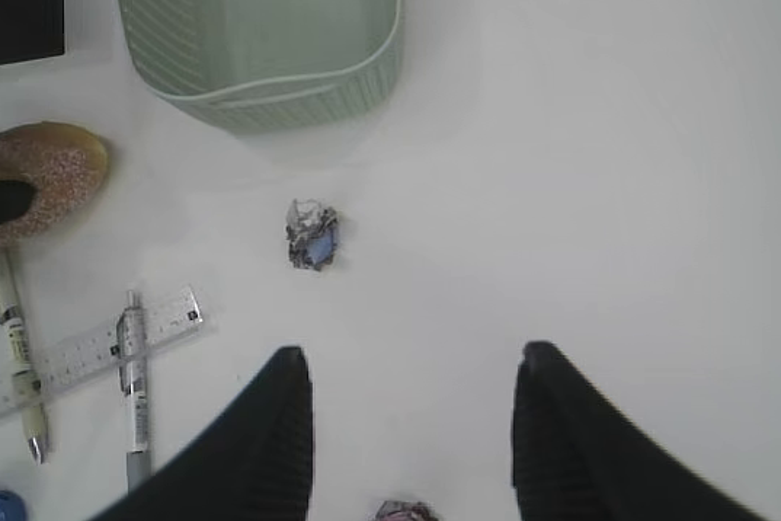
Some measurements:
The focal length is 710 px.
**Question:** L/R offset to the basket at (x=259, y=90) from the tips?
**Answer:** 7.1 cm to the left

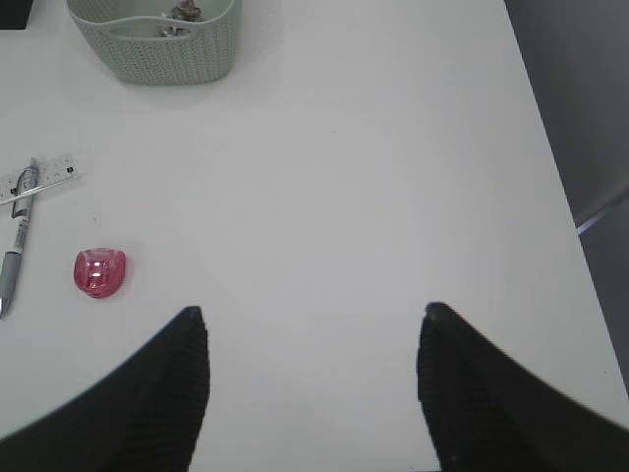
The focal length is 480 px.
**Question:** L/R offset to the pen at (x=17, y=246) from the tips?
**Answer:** 24.5 cm to the left

